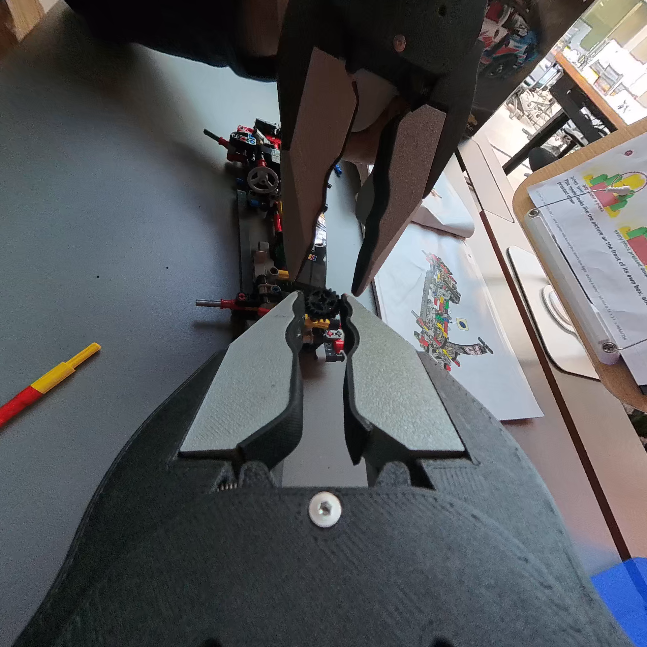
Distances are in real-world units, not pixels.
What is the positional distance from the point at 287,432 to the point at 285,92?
0.14m

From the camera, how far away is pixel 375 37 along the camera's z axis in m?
0.12

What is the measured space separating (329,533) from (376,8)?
0.18m

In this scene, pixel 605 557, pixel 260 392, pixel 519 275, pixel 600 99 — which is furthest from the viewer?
pixel 600 99

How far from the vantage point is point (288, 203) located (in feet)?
0.45

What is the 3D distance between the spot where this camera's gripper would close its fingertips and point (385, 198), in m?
0.06

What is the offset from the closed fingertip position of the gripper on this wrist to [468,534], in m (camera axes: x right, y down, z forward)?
(0.025, 0.050, -0.106)

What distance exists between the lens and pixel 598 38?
3.78 meters

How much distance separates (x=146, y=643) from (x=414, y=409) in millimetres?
64

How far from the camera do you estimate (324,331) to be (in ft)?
0.62

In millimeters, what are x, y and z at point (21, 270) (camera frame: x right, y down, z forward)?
(-176, -31, 158)

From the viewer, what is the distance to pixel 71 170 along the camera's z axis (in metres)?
0.20

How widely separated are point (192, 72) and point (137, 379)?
0.34 metres

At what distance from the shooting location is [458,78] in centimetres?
13.2

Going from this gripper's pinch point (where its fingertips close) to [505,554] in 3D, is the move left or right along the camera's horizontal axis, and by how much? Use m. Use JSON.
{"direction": "right", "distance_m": 0.030}

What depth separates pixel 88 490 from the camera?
0.13 metres

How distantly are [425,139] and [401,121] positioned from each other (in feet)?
0.05

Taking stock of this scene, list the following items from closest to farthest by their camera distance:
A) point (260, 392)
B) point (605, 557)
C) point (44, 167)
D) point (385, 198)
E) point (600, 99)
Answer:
1. point (260, 392)
2. point (385, 198)
3. point (44, 167)
4. point (605, 557)
5. point (600, 99)

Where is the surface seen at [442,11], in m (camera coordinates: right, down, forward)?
(0.052, -0.138, 0.120)

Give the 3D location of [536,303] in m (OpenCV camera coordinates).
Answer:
(0.329, -0.031, 0.419)

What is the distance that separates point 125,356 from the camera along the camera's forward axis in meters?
0.16

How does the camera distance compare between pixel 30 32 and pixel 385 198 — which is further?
pixel 30 32

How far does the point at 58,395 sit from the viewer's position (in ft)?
0.47

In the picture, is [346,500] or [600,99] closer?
[346,500]

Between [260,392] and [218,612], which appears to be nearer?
[218,612]

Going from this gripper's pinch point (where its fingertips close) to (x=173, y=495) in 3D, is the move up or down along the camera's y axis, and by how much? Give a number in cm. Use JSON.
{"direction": "down", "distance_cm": 4.9}

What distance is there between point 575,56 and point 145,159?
6.08 metres
